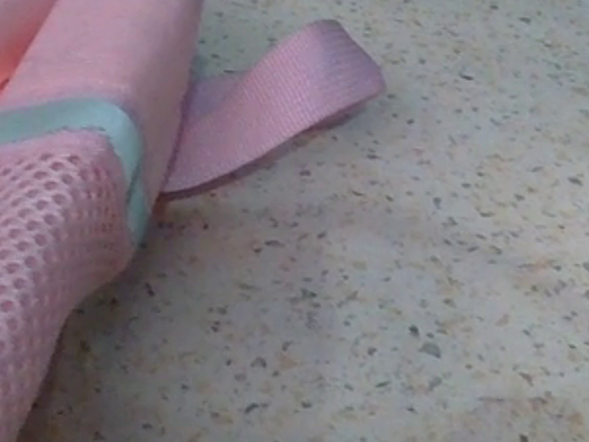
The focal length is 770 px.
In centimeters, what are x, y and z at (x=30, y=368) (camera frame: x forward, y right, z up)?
(13.9, -4.7, -2.6)

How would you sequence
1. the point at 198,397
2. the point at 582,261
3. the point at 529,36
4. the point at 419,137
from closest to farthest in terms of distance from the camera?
the point at 198,397 < the point at 582,261 < the point at 419,137 < the point at 529,36

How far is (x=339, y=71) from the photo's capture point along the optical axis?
212mm

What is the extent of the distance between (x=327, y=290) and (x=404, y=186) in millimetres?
47

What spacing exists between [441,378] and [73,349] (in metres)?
0.092

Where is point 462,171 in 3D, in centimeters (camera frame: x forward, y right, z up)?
(23.8, 5.3, 1.6)

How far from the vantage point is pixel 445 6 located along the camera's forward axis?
0.303 metres

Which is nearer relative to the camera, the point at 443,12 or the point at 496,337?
the point at 496,337

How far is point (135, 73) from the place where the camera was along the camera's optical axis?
0.173 metres

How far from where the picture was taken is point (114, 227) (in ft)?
0.525

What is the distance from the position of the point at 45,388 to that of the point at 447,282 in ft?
0.347

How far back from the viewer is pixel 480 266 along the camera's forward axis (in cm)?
21.0

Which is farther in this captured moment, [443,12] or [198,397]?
[443,12]

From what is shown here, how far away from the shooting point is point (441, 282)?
0.207 m

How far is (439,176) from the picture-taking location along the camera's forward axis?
23.6 cm

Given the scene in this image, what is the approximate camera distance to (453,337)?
194 mm

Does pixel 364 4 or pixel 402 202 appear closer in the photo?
pixel 402 202

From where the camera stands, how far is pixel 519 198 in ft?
0.751

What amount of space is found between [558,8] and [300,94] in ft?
0.483

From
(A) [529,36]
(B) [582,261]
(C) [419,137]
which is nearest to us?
(B) [582,261]

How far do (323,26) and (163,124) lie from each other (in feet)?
0.191

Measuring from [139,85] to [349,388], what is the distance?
8.5cm

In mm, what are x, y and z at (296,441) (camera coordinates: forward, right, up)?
(176, 1, -51)
